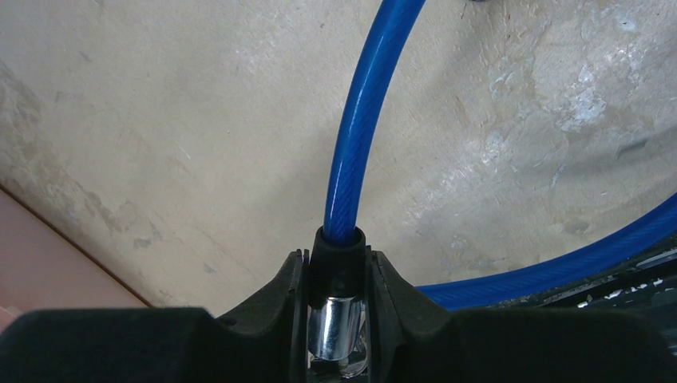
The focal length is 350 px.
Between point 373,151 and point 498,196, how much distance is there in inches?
3.49

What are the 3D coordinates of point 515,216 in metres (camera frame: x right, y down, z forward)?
(0.114, 0.014, 0.232)

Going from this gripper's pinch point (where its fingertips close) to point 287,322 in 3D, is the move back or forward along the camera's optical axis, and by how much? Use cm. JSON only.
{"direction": "back", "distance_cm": 7.0}

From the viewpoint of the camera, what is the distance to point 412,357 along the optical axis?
0.053 metres

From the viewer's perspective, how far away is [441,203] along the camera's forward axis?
24.5 cm

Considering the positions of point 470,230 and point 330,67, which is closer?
point 330,67

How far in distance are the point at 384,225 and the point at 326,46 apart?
0.137m

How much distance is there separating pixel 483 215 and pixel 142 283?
0.453m

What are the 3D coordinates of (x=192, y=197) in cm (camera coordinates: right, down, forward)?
(-14.7, 0.1, 33.3)

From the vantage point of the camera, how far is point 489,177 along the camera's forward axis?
0.222 metres

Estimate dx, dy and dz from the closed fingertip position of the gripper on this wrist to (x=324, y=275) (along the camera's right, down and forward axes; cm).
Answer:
(-0.6, 0.3, -2.1)

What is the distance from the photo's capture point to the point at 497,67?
187 millimetres

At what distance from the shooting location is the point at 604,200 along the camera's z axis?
20.6 centimetres

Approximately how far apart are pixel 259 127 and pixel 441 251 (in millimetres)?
169

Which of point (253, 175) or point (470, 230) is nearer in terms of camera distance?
point (470, 230)

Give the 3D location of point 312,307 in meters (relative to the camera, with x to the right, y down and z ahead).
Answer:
(-0.012, 0.042, 0.132)

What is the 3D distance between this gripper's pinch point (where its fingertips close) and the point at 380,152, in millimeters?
110

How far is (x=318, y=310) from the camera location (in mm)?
131

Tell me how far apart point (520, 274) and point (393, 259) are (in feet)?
0.459

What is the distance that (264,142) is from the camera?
0.268m

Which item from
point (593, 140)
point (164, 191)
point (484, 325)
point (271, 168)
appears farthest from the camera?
point (164, 191)

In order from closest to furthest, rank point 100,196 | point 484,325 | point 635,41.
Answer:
point 484,325, point 635,41, point 100,196

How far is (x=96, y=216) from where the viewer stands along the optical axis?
41.6 centimetres

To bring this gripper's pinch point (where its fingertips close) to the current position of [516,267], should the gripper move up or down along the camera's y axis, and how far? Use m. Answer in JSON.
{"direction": "down", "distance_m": 0.026}

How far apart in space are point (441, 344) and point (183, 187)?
33.3 centimetres

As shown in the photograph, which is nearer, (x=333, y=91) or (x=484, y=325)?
(x=484, y=325)

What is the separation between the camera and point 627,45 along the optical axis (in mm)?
163
